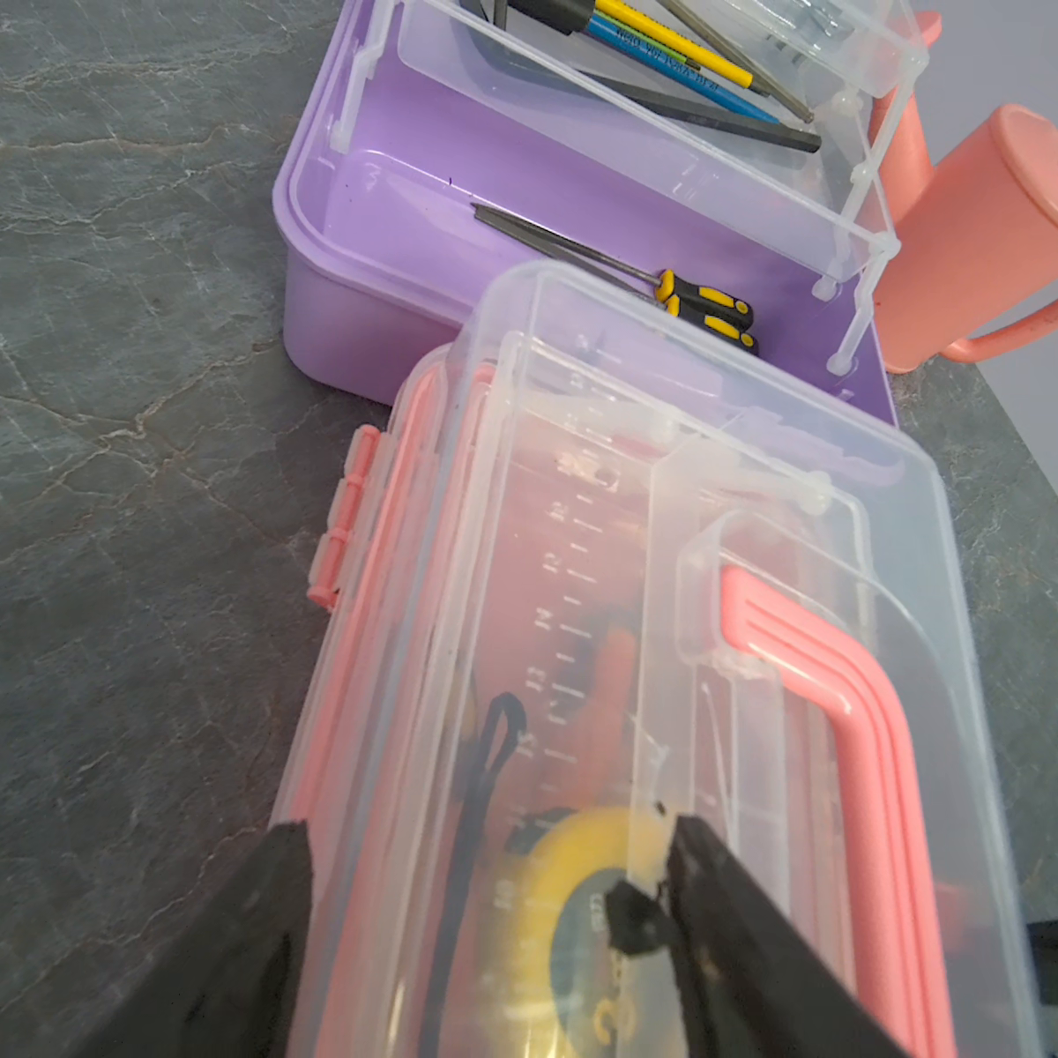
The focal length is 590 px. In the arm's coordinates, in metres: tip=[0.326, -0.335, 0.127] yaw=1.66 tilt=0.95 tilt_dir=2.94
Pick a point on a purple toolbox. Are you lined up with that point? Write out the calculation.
Purple toolbox: at (426, 200)
Going straight down, the gripper lands at: (341, 831)
Offset right in the picture ≈ 0.020 m
Offset up in the picture ≈ 0.275 m
Picture right, in the arm's axes = (cos(yaw), sin(yaw)) = (cos(1.66), sin(1.66)) = (-0.089, 0.996)
Picture up, in the arm's axes = (-sin(yaw), cos(yaw)) = (-0.996, -0.089)
Move = offset right × picture right + offset up × picture up = 0.020 × (-0.089, 0.996) + 0.275 × (-0.996, -0.089) = (-0.276, -0.005) m
Target = tip + move = (0.326, -0.335) + (-0.276, -0.005) = (0.050, -0.340) m
Distance to move = √((-0.276)² + (-0.005)²) = 0.276 m
Lined up (within 0.02 m)? 0.276 ≥ 0.02, so no
